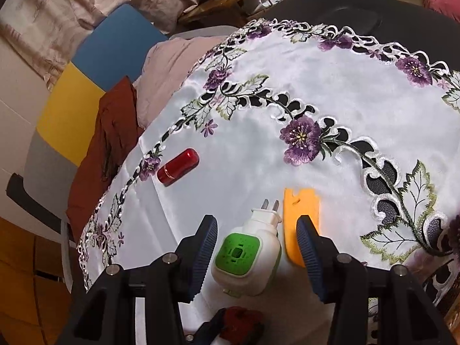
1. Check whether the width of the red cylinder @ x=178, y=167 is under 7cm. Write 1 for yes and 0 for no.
1
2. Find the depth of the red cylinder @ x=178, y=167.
Roughly 27.1cm.
